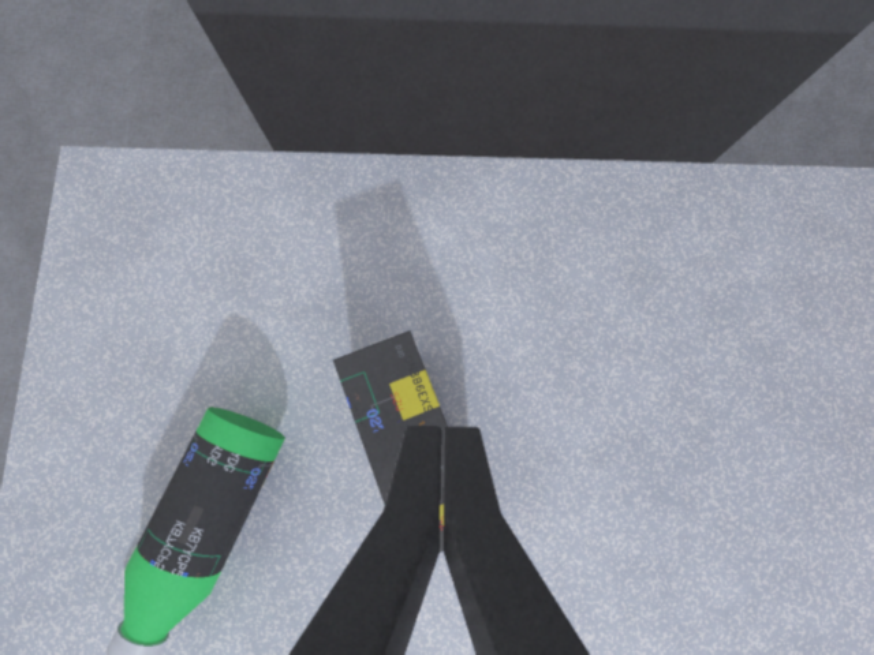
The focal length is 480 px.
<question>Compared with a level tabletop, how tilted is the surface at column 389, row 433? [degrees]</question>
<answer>0°</answer>
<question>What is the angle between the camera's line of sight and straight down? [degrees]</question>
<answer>10°</answer>
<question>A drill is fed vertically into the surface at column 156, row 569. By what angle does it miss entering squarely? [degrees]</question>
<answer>2°</answer>
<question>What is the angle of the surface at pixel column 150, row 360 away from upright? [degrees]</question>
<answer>90°</answer>
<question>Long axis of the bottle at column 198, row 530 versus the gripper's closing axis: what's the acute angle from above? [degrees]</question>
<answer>67°</answer>
